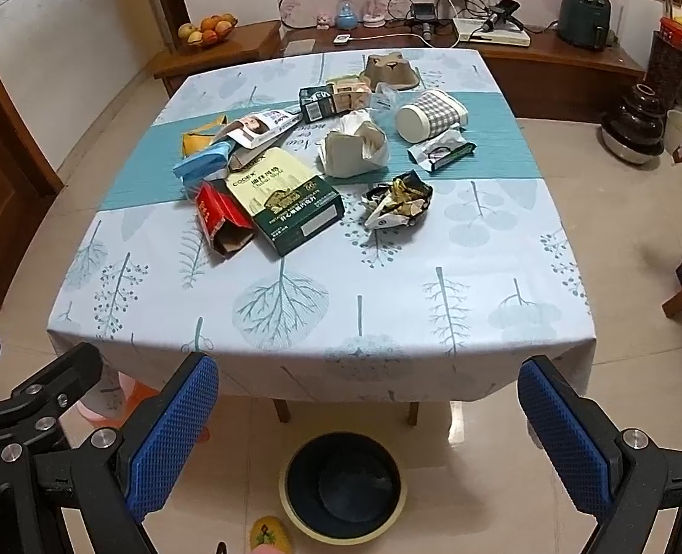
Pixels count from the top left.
1. which is deeper point (x=617, y=343) or point (x=427, y=60)
point (x=617, y=343)
2. Camera distance of point (x=474, y=541)? Give it in m.
0.763 m
3. How far is point (x=55, y=210) from where the picture was taken? Give it in m.
1.686 m
